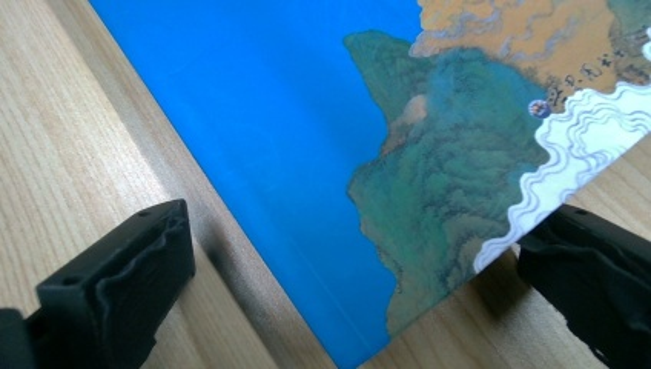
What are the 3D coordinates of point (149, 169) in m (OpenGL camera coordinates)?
(-0.056, 0.005, -0.107)

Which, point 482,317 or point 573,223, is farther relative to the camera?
point 482,317

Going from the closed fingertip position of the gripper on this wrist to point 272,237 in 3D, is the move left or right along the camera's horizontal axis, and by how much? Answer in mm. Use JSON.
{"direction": "left", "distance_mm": 20}

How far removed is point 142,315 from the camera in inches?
2.54

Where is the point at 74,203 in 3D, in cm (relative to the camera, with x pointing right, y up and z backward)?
(-7.8, -0.6, -10.3)

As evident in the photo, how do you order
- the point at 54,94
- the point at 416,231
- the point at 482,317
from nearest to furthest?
the point at 416,231 → the point at 482,317 → the point at 54,94

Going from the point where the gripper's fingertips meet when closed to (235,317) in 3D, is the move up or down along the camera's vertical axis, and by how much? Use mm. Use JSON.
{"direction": "down", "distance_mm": 31}

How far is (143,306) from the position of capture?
0.212 ft

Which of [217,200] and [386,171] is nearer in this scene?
[386,171]

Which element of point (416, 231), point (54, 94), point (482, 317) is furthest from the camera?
point (54, 94)

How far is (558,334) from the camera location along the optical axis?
0.302 feet

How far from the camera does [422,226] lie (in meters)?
0.07

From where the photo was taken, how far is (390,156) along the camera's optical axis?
0.231 ft

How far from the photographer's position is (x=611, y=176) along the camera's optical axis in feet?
0.34

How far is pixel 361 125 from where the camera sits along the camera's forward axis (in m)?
0.07

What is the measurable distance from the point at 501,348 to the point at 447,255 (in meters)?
0.05

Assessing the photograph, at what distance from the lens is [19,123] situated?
11.2cm

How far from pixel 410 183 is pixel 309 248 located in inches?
0.97

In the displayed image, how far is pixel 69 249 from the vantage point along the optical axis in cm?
9.9

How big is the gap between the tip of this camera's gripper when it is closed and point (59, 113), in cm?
10.4

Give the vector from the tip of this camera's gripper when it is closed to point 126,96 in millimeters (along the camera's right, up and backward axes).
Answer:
(-77, 37, -2)

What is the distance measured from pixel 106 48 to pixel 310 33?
0.09 metres

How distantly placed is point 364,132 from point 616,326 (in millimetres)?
59

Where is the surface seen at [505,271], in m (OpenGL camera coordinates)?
(0.053, -0.026, -0.097)

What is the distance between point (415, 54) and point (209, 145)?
0.05 metres
